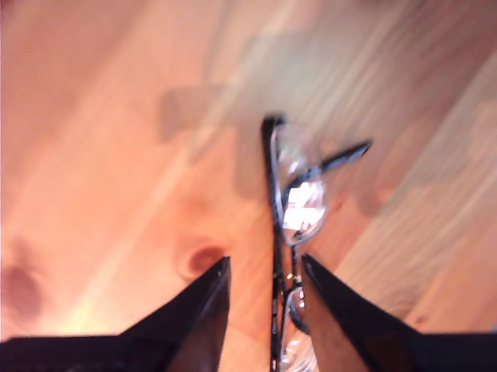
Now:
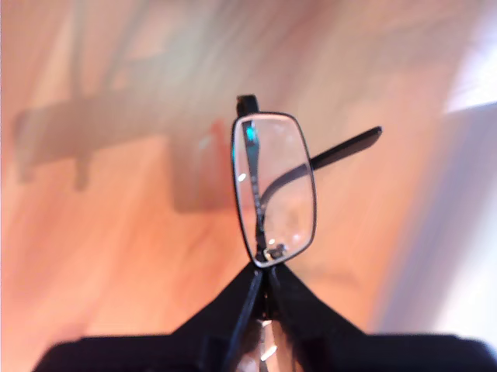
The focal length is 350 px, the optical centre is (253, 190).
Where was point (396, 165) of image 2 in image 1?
out of view
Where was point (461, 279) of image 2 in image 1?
out of view
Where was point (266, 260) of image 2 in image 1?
moved
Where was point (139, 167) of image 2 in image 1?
[317, 118]
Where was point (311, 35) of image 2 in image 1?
out of view
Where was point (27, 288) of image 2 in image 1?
[196, 197]
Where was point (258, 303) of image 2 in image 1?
on the gripper
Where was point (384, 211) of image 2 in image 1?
out of view
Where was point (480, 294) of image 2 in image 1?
out of view
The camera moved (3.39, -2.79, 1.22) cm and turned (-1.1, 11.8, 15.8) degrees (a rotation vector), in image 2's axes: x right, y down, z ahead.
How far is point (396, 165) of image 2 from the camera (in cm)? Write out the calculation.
Same point in image 1: out of view, so can't triangulate
Depth by eye ≈ 18.3 cm
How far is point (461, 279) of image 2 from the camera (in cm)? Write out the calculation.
Same point in image 1: out of view, so can't triangulate
Depth by eye ≈ 20.6 cm
